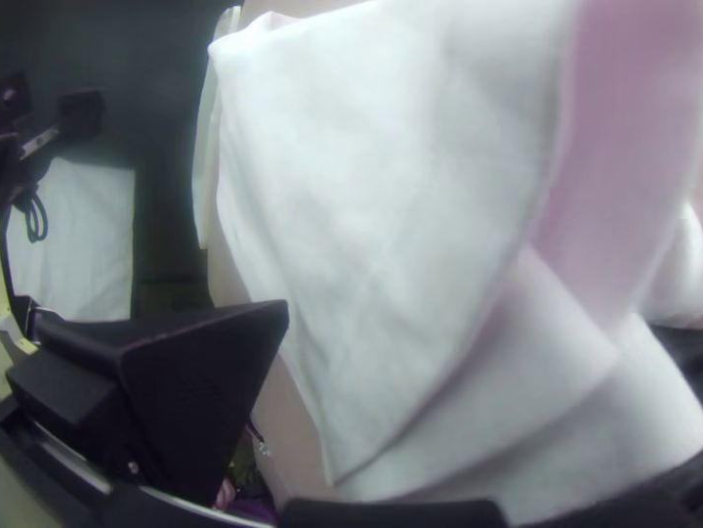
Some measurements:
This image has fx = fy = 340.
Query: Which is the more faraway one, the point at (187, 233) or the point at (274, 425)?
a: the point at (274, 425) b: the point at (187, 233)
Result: b
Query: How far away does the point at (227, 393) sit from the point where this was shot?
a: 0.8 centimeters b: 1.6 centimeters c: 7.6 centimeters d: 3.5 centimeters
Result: c
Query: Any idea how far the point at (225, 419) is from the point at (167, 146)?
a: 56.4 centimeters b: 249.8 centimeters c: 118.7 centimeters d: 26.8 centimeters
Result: c
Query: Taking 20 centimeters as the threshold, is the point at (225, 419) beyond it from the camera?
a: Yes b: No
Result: b
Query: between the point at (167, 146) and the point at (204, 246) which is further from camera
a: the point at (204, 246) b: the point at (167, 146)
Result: b
